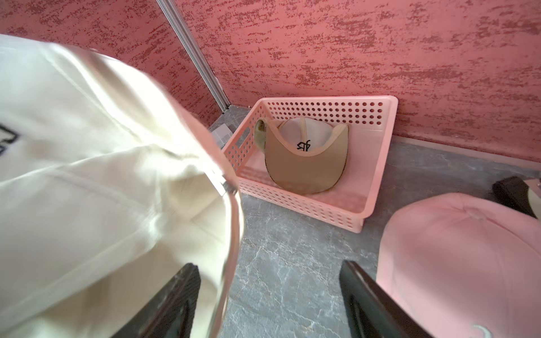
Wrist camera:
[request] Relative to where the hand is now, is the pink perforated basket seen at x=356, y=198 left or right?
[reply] right
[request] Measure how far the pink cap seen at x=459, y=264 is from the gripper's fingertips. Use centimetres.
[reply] 21.0 cm
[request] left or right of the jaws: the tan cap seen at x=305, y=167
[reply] right
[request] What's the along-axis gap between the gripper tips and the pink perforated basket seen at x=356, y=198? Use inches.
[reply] 9.1 in
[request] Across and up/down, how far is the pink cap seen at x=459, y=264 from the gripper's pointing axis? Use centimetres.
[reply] right: 18.6 cm, then down: 7.5 cm
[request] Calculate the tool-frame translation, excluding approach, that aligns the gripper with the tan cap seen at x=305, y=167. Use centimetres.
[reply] right: 7.9 cm, then down: 9.8 cm
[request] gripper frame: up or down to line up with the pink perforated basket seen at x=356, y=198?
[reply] down
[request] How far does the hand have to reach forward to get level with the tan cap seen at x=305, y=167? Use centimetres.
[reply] 30.3 cm
